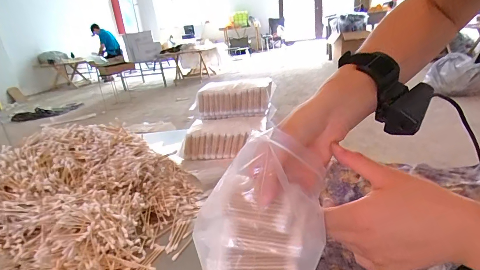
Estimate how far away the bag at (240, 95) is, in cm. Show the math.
Endpoints: (196, 98), (274, 91)
Actual span: about 23.4 cm
Span in the image = sqrt((274 - 196)^2 + (98 - 91)^2) = 78 px
Focal length: about 290 px
Depth = focal length * actual span / span in the image = 290 * 23.4 / 78 = 87.0 cm
